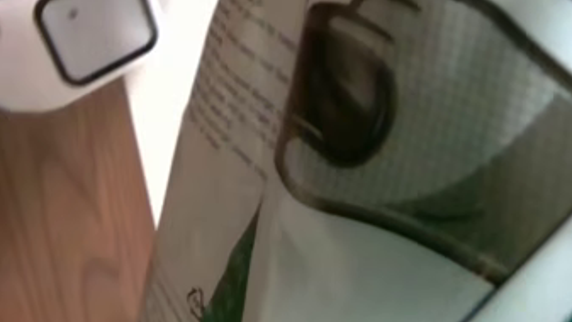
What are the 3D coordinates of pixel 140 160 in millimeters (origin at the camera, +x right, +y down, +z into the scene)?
(-149, -2, 570)

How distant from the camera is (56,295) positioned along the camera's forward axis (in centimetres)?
50.6

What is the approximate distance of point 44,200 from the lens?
1.566 ft

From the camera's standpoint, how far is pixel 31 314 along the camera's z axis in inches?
19.13

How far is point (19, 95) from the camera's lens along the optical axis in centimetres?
39.2

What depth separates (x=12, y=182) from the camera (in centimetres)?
44.6

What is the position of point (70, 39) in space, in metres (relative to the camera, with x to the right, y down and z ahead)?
(-0.150, -0.085, 0.383)

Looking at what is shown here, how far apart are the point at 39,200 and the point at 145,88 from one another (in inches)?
5.37

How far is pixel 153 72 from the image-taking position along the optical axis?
20.09 inches

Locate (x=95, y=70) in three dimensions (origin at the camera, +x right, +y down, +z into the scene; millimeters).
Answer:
(-139, -67, 404)

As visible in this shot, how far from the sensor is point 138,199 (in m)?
0.577

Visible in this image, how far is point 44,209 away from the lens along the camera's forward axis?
47.7 cm

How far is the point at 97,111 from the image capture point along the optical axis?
51.0 cm

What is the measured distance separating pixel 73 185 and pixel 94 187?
25mm

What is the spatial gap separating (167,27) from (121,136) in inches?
4.94
